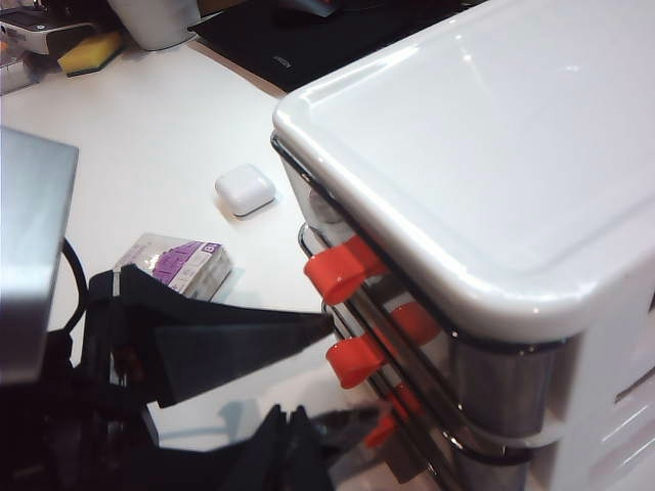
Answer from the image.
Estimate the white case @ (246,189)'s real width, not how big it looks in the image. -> Just about 4.0 centimeters.
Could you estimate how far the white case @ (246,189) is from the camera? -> I'd estimate 39.0 centimeters.
